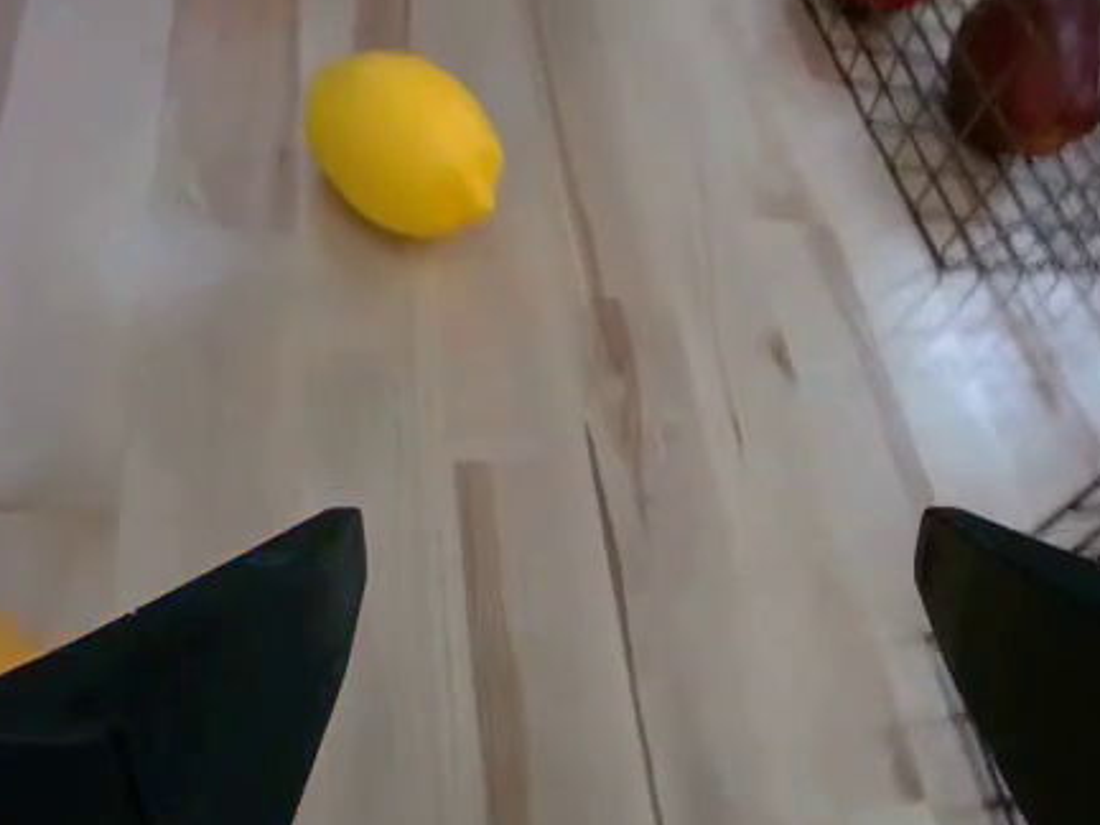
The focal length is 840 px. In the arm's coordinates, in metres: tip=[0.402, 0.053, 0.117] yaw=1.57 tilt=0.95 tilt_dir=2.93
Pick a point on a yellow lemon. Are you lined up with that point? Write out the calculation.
Yellow lemon: at (398, 128)
Spot straight below the gripper: (484, 740)
Offset right in the image ≈ -0.047 m
Offset up in the image ≈ 0.160 m
Image right, in the arm's axes = (cos(yaw), sin(yaw)) = (cos(1.57), sin(1.57)) = (0.001, 1.000)
Image up, in the arm's axes = (-sin(yaw), cos(yaw)) = (-1.000, 0.001)
Move = offset right × image right + offset up × image up = -0.047 × (0.001, 1.000) + 0.160 × (-1.000, 0.001) = (-0.160, -0.047) m
Target = tip + move = (0.402, 0.053) + (-0.160, -0.047) = (0.242, 0.006) m
Distance to move = √((-0.160)² + (-0.047)²) = 0.167 m
Lined up (within 0.02 m)? 0.167 ≥ 0.02, so no
